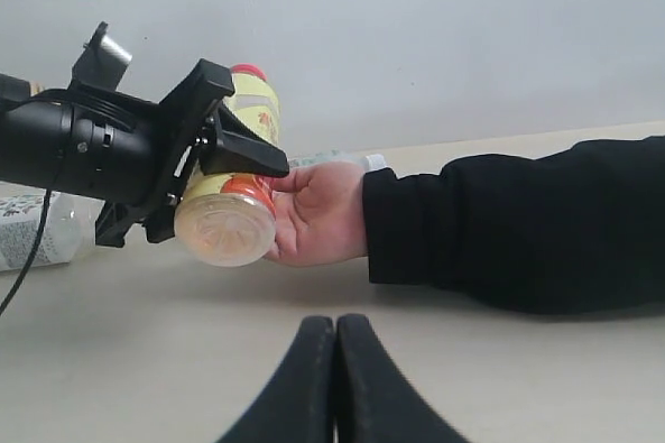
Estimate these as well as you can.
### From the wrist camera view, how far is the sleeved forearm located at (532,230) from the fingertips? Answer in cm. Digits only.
27.5

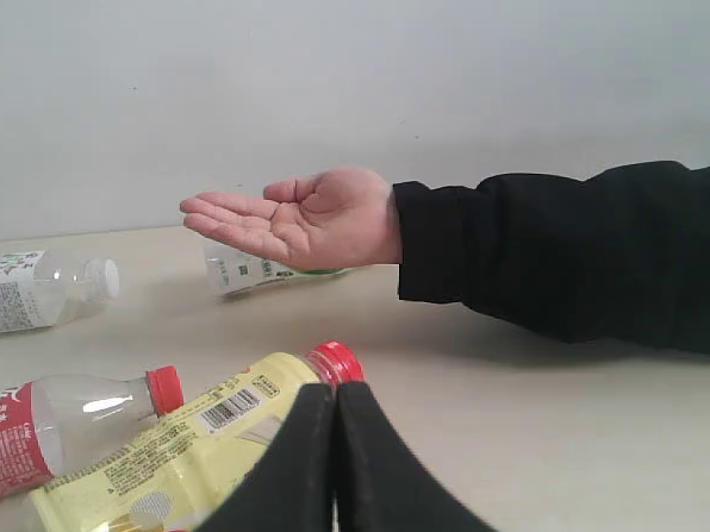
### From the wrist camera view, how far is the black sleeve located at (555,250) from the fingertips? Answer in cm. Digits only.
26.7

